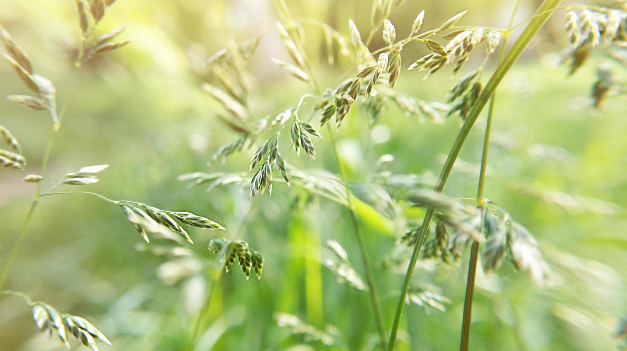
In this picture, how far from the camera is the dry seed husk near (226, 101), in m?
0.059
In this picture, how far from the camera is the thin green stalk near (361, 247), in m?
0.046
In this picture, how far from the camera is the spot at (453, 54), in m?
0.036
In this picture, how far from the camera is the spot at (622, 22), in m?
0.037
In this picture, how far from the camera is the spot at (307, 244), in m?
0.082
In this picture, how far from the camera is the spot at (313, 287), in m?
0.081
